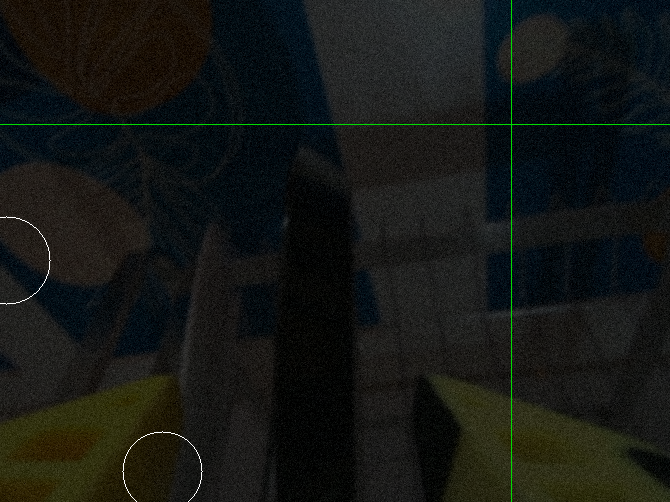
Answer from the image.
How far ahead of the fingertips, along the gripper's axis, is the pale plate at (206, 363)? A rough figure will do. 8 centimeters.
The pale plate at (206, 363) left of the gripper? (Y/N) Y.
